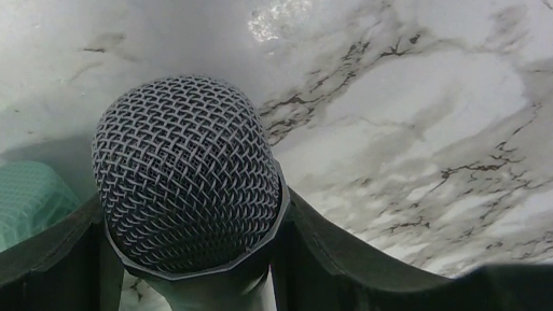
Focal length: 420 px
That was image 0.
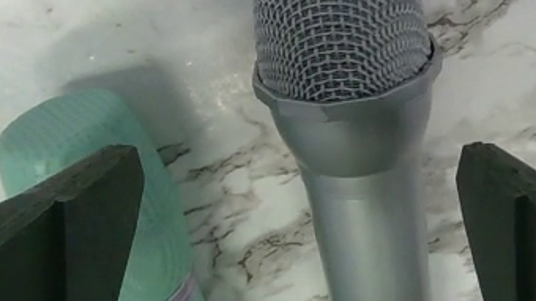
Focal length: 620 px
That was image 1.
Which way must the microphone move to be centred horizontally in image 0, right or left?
right

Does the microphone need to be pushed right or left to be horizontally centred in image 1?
left

